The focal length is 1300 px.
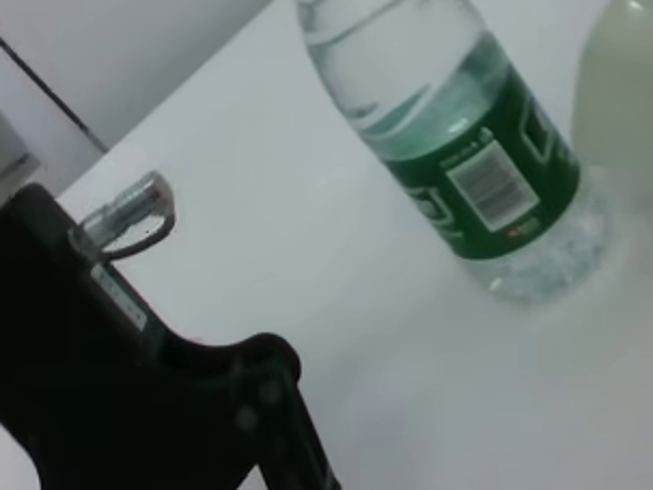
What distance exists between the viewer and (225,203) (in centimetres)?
70.0

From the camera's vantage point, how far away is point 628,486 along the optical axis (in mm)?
402

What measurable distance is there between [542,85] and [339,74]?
176 mm

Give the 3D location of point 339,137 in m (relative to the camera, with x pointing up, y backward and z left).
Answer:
(0.056, -0.676, -0.007)

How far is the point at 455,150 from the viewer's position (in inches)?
17.53

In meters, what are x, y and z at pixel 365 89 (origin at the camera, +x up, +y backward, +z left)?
(0.053, -0.442, -0.013)

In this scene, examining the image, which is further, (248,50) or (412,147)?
(248,50)

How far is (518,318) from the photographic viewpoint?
1.602ft

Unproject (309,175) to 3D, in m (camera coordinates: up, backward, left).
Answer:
(0.035, -0.667, 0.009)

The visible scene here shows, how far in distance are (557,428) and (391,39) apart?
0.463ft

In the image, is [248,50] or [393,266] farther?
[248,50]

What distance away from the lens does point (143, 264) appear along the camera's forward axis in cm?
70.8

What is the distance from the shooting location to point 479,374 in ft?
1.573

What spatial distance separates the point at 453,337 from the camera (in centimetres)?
50.3

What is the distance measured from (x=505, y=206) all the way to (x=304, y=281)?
0.159 m

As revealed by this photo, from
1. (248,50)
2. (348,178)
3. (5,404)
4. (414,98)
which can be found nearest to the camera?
(5,404)

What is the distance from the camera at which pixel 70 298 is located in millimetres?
326

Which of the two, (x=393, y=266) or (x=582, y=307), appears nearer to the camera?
(x=582, y=307)

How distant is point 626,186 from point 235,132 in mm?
307

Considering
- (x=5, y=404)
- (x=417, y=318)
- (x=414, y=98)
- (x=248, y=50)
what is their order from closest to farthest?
(x=5, y=404), (x=414, y=98), (x=417, y=318), (x=248, y=50)

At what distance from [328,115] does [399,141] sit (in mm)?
256

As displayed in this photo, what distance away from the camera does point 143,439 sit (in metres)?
0.339

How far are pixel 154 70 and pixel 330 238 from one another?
33.1cm
